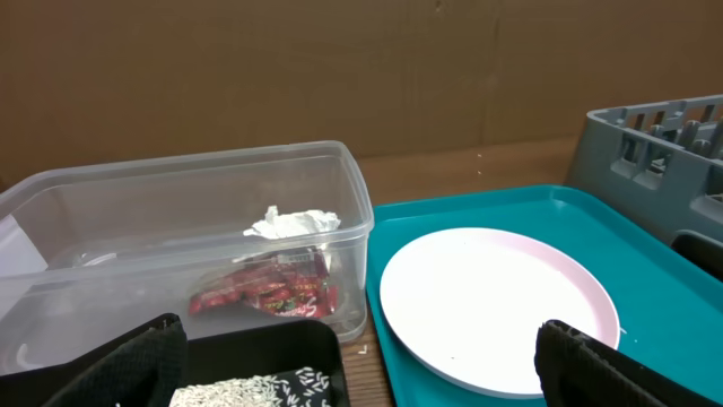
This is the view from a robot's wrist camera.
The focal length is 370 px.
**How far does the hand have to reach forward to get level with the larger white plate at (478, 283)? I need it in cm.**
Counting only the direction the gripper points, the larger white plate at (478, 283) is ahead of the jaw tips by 20.1 centimeters.

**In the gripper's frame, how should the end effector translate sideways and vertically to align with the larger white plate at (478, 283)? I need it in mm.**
The in-plane displacement from the gripper axis to the larger white plate at (478, 283) amounts to 107 millimeters right and 142 millimeters down.

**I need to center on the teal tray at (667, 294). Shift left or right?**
With respect to the fingers, the teal tray at (667, 294) is located on the right.

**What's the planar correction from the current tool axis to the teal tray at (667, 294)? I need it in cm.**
The sideways and vertical offset from the gripper's axis to the teal tray at (667, 294) is 27.5 centimeters right and 14.5 centimeters down.

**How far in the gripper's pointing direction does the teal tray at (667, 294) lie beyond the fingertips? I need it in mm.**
The forward offset of the teal tray at (667, 294) from the gripper's fingertips along the approach axis is 188 millimeters.

